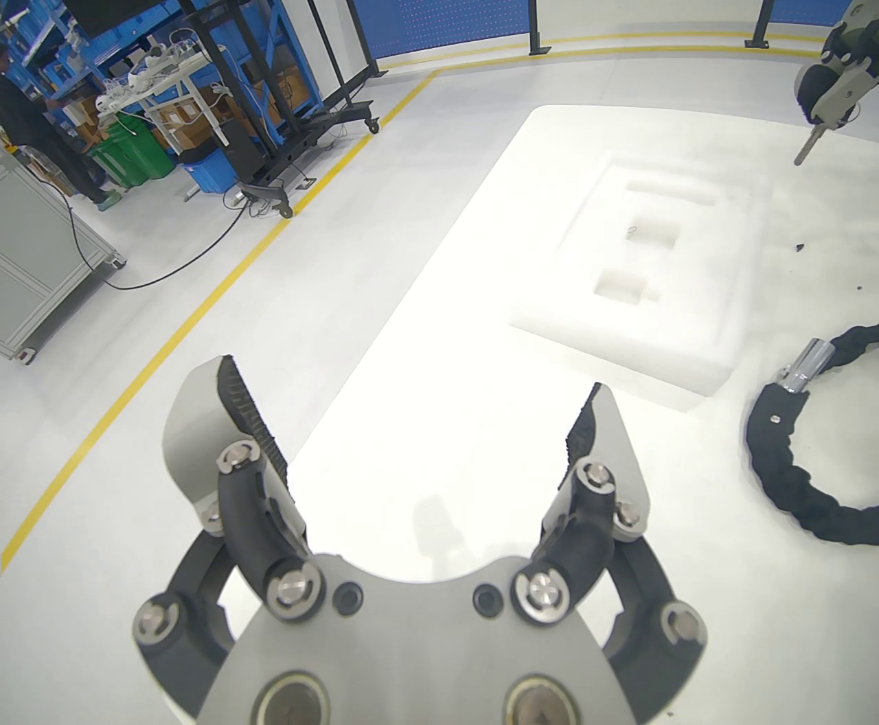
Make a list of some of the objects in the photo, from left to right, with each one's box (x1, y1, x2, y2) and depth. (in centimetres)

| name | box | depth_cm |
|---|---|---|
| cardboard box | [76, 124, 104, 149] | 270.7 |
| green plastic bin | [89, 139, 148, 189] | 299.9 |
| green plastic bin | [107, 116, 174, 179] | 269.1 |
| cardboard box | [159, 100, 203, 126] | 208.0 |
| cardboard box | [166, 116, 213, 150] | 223.6 |
| black wheeled stand | [180, 0, 380, 218] | 193.3 |
| blue plastic bin | [184, 149, 236, 194] | 229.2 |
| cardboard box | [279, 66, 310, 111] | 248.6 |
| white foam block | [511, 152, 771, 395] | 32.4 |

